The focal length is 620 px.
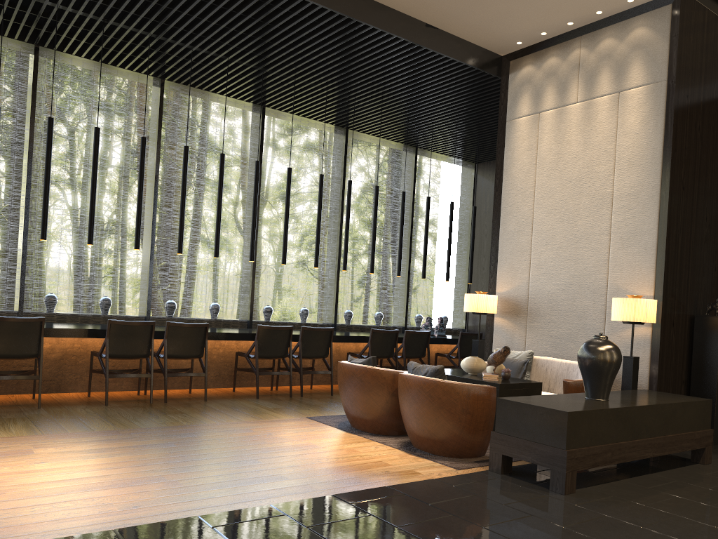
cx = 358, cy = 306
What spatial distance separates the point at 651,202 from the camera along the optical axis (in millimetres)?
5861

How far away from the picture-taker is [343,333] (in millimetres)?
9005

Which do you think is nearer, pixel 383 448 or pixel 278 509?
pixel 278 509

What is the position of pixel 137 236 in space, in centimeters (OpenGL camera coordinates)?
(-248, 77, -693)

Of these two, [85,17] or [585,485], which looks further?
[85,17]

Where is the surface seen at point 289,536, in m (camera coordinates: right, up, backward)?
(-0.33, -1.07, -2.90)

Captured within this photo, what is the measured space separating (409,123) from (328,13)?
11.7 feet

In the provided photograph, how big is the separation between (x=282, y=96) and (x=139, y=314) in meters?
3.54

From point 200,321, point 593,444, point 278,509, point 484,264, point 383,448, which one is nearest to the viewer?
point 278,509

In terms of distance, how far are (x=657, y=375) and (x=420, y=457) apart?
2566 millimetres

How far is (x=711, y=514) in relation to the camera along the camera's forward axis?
3650 millimetres

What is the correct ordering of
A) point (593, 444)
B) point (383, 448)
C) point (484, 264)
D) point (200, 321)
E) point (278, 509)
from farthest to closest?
point (484, 264)
point (200, 321)
point (383, 448)
point (593, 444)
point (278, 509)

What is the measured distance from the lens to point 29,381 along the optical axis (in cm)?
633

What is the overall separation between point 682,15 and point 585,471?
429 centimetres

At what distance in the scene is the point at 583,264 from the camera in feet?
21.0

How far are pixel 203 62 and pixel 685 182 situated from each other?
5628mm

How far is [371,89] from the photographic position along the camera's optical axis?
813 centimetres

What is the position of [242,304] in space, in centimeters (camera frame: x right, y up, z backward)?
(-170, 2, -908)

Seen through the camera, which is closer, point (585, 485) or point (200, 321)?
point (585, 485)

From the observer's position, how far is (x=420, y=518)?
3253 millimetres

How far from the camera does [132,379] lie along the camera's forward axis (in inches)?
273

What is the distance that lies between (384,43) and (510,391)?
4.01 m

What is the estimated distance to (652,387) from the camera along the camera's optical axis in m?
5.76
